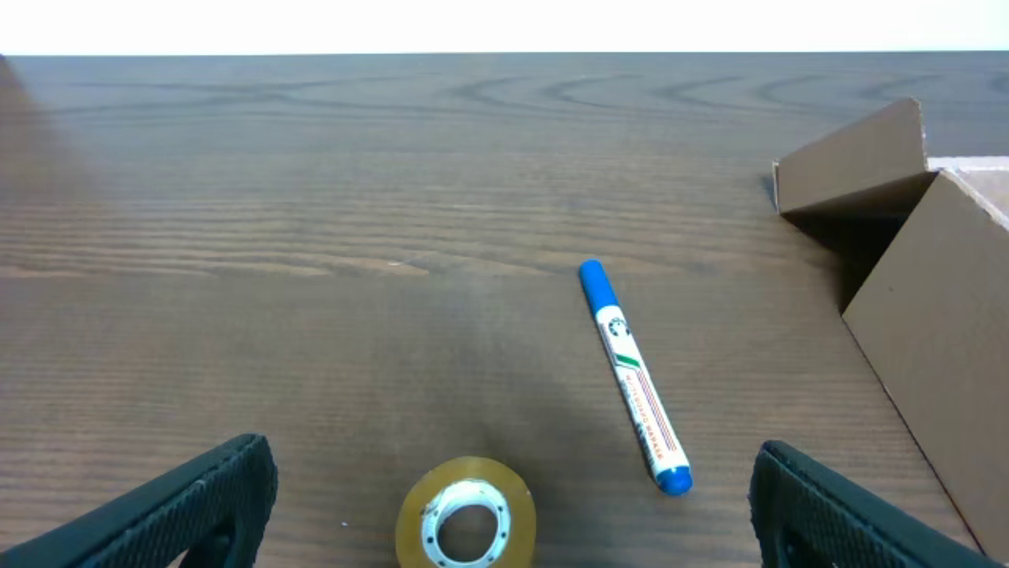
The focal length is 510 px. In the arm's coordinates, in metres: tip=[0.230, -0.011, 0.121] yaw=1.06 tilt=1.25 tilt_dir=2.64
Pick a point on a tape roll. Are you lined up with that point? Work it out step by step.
Tape roll: at (467, 482)
Where the gripper would land if lowered vertically: below the image
Gap right in the image ~ -0.017 m
Gap up in the image ~ 0.050 m
Image right, in the arm's axes = (cos(yaw), sin(yaw)) = (cos(1.06), sin(1.06)) = (0.489, 0.872)
Image up, in the arm's axes = (-sin(yaw), cos(yaw)) = (-0.872, 0.489)
Move = gap right * image right + gap up * image up = -0.017 * (0.489, 0.872) + 0.050 * (-0.872, 0.489) = (-0.052, 0.010) m
Target = tip + move = (0.230, -0.011) + (-0.052, 0.010) = (0.178, -0.001) m
Length of the move = sqrt((-0.052)**2 + 0.010**2) = 0.053 m
Lined up (within 0.02 m)? 0.053 >= 0.02, so no
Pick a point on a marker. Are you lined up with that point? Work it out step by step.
Marker: at (656, 436)
Where the gripper would land if lowered vertically: below the image
Gap right in the image ~ 0.068 m
Gap up in the image ~ 0.073 m
Image right, in the arm's axes = (cos(yaw), sin(yaw)) = (cos(1.06), sin(1.06)) = (0.489, 0.872)
Image up, in the arm's axes = (-sin(yaw), cos(yaw)) = (-0.872, 0.489)
Move = gap right * image right + gap up * image up = 0.068 * (0.489, 0.872) + 0.073 * (-0.872, 0.489) = (-0.030, 0.095) m
Target = tip + move = (0.230, -0.011) + (-0.030, 0.095) = (0.200, 0.084) m
Length of the move = sqrt((-0.030)**2 + 0.095**2) = 0.100 m
Lined up (within 0.02 m)? 0.100 >= 0.02, so no
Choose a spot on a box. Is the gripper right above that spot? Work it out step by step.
Box: at (926, 313)
Where the gripper would land if lowered vertically: below the image
Gap right in the image ~ 0.194 m
Gap up in the image ~ 0.116 m
Image right, in the arm's axes = (cos(yaw), sin(yaw)) = (cos(1.06), sin(1.06)) = (0.489, 0.872)
Image up, in the arm's axes = (-sin(yaw), cos(yaw)) = (-0.872, 0.489)
Move = gap right * image right + gap up * image up = 0.194 * (0.489, 0.872) + 0.116 * (-0.872, 0.489) = (-0.006, 0.226) m
Target = tip + move = (0.230, -0.011) + (-0.006, 0.226) = (0.224, 0.215) m
Length of the move = sqrt((-0.006)**2 + 0.226**2) = 0.226 m
Lined up (within 0.02 m)? 0.226 >= 0.02, so no
